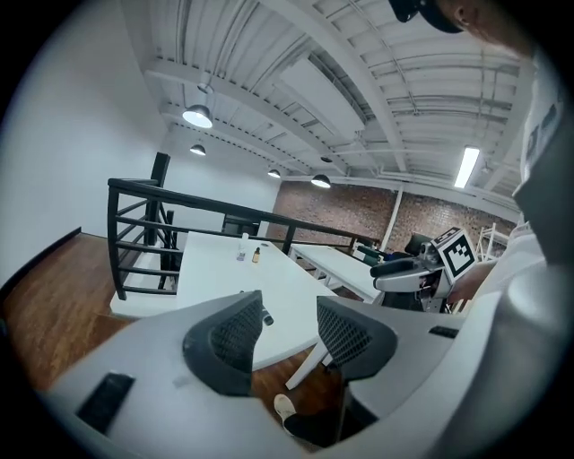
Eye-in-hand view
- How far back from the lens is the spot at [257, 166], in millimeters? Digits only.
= 6080
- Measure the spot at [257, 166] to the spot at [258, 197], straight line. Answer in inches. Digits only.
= 60
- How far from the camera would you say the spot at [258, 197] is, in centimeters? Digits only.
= 659
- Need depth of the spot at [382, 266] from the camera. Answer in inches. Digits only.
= 10
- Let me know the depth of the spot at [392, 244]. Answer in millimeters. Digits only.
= 3024
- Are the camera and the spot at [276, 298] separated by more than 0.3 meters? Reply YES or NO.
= YES
